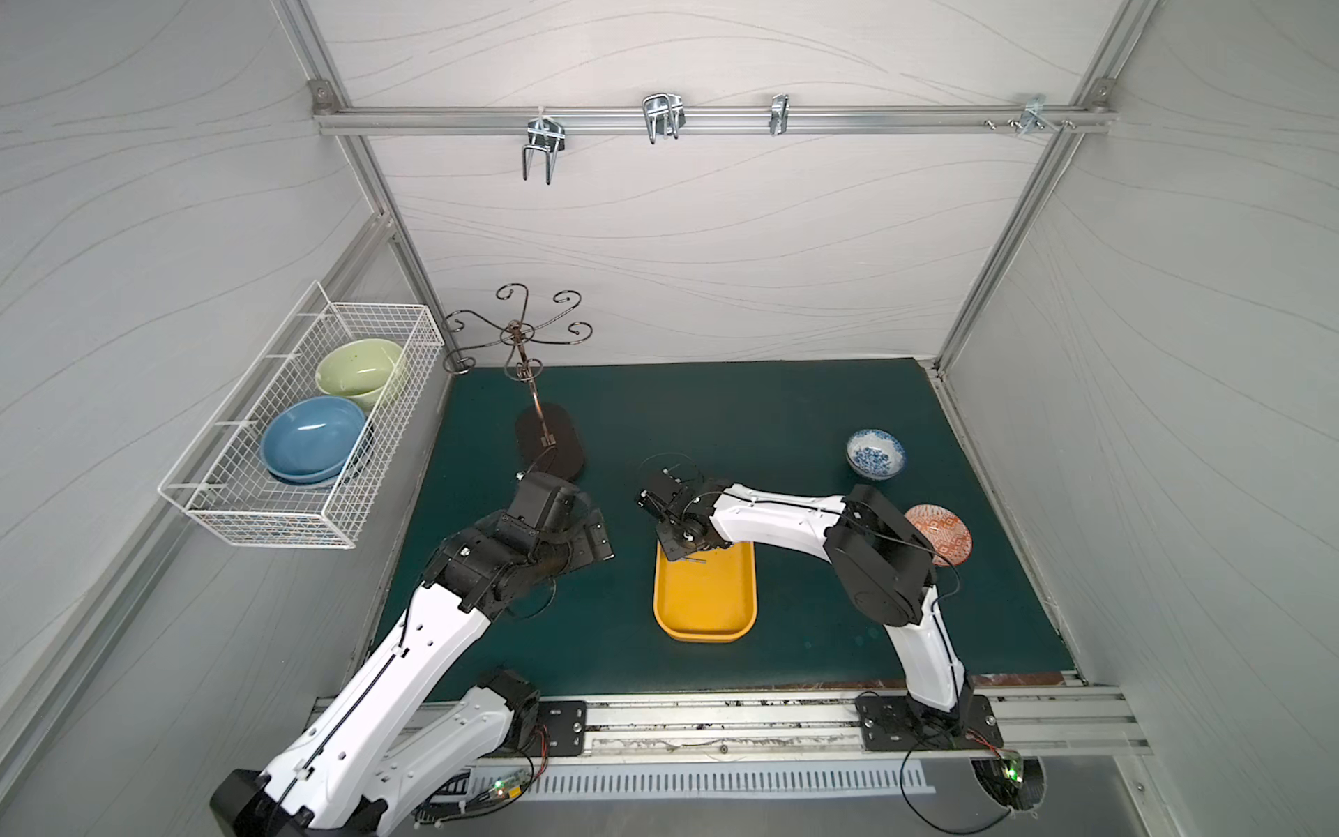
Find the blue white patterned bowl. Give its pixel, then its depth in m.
(876, 455), 1.059 m
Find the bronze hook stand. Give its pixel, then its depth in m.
(550, 442), 1.072 m
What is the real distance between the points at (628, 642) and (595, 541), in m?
0.256
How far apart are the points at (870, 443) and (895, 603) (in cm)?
58.5
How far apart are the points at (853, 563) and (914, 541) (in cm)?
9.1
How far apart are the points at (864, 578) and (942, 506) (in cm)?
51.6
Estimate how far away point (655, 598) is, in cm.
81.4
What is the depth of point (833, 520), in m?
0.550
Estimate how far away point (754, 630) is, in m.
0.783
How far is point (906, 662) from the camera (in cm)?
61.7
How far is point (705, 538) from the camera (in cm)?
69.3
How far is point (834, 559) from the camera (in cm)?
51.6
